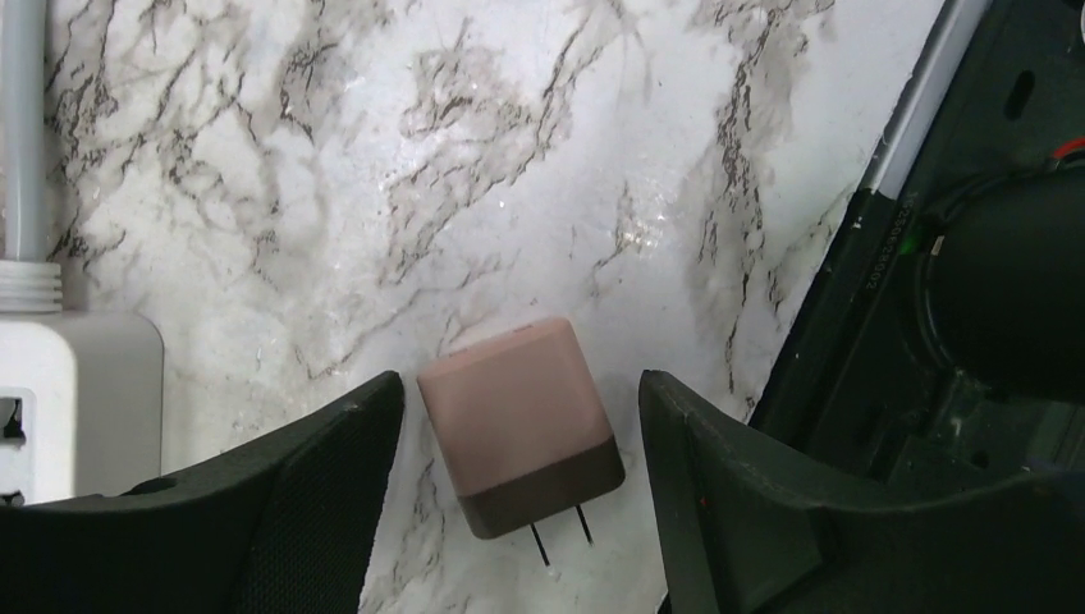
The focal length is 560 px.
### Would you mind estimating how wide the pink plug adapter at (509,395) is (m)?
0.042m

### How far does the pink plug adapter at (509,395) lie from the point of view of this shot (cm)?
13.9cm

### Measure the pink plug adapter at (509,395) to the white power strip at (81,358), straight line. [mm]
93mm

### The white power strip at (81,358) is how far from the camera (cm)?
11.6cm

